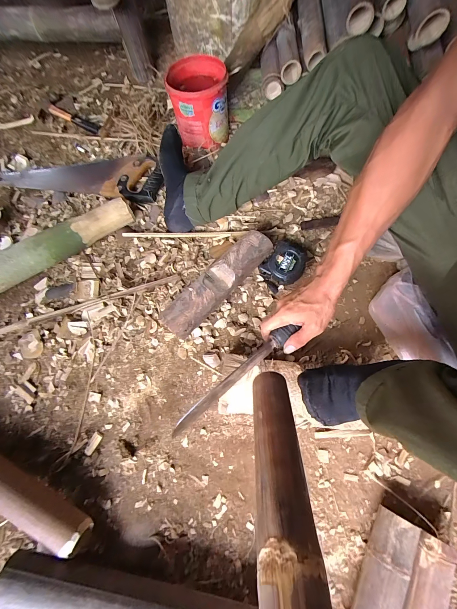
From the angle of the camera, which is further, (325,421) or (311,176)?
(311,176)

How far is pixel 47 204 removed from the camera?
0.667 m

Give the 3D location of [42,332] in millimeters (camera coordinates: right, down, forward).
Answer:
(-384, 57, 538)

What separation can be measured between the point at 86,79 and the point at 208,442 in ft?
3.593

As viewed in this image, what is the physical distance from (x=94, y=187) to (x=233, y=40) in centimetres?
56.0

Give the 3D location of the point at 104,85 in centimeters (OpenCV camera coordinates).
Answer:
(-37.9, -66.6, 79.6)

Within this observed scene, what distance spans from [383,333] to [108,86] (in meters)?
1.029

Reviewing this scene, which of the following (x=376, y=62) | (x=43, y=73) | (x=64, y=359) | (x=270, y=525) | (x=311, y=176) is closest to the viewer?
(x=270, y=525)

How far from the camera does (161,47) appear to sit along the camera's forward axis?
2.833 feet

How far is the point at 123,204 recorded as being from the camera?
57.8 centimetres

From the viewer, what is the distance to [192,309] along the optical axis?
508mm

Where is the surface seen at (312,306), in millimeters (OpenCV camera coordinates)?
(120, 2, 375)

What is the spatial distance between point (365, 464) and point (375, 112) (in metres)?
0.582

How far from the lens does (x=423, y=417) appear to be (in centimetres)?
24.3

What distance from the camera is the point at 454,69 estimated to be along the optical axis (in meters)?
0.246

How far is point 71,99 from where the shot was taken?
2.533 feet

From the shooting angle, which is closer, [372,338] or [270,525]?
[270,525]

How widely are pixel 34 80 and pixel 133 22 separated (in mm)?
399

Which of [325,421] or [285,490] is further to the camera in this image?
[325,421]

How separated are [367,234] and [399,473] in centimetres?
43.4

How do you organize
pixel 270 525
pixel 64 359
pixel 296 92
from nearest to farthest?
pixel 270 525, pixel 296 92, pixel 64 359

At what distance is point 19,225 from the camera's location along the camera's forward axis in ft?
2.115

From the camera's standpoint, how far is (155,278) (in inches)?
23.53
